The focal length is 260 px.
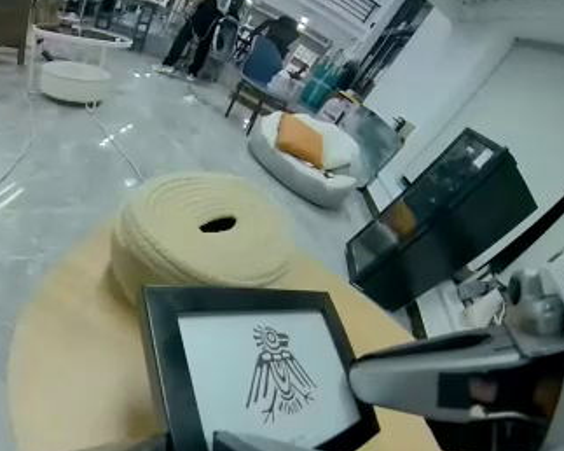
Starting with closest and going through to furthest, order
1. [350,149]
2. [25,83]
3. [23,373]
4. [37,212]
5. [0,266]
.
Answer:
[23,373] → [0,266] → [37,212] → [25,83] → [350,149]

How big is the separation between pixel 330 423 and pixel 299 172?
74.09 inches

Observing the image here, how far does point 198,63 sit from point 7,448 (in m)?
3.887

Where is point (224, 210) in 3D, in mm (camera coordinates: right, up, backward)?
(-62, 18, -294)

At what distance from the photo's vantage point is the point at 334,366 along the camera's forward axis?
0.538ft

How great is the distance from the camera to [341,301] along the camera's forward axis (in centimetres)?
47.5

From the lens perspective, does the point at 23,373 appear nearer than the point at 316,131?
Yes

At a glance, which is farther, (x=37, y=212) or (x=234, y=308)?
(x=37, y=212)

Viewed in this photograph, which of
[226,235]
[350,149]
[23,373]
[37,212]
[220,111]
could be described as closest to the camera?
[23,373]

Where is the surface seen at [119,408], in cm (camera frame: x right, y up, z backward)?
(-12.2, -14.4, -14.7)

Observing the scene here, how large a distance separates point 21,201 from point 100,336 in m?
0.895

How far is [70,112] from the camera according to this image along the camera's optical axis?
4.085 feet

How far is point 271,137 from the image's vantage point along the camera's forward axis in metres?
2.047

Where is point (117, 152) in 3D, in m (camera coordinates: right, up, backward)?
(-0.779, 0.413, -1.180)

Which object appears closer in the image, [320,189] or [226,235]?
[226,235]

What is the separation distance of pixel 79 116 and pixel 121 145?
1.291 ft

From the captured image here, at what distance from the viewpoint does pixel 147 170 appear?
1.204 metres

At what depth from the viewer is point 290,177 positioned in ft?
6.476

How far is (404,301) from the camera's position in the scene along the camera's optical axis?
167.2 cm

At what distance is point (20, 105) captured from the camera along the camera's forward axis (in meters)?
1.055

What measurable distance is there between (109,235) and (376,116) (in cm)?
320.4

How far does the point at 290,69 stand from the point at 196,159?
185.88 inches

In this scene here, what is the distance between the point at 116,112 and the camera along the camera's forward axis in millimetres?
1506
